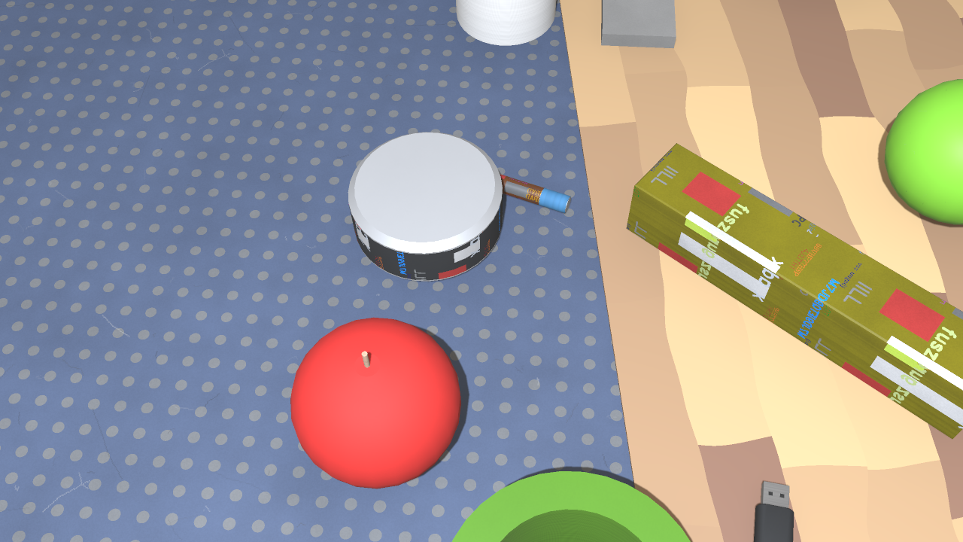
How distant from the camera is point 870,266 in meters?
0.470

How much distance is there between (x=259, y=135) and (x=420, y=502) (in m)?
0.260

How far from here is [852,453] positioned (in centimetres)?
45.8

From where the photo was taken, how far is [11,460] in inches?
18.36

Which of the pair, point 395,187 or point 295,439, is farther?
point 395,187

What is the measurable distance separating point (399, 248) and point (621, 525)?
0.611 feet

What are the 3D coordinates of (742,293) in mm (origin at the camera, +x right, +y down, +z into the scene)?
(139, 12, 500)

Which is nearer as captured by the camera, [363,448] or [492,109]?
[363,448]

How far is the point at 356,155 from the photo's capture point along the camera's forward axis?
573 millimetres

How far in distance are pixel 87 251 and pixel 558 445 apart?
0.950 ft

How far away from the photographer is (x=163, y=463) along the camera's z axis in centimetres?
46.4

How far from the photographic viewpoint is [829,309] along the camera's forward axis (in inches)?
18.09

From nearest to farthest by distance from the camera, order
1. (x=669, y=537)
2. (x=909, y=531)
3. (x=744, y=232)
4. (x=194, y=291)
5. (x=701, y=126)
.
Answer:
(x=669, y=537), (x=909, y=531), (x=744, y=232), (x=194, y=291), (x=701, y=126)

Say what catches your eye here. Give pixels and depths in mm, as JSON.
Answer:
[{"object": "can", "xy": [426, 205], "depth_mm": 506}]

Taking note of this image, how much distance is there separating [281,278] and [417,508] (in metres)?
0.156

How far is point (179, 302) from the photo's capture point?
1.693 feet

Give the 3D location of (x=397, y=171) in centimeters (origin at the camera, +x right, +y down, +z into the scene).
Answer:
(-4.6, -5.5, 52.0)

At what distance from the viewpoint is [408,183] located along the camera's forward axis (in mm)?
515
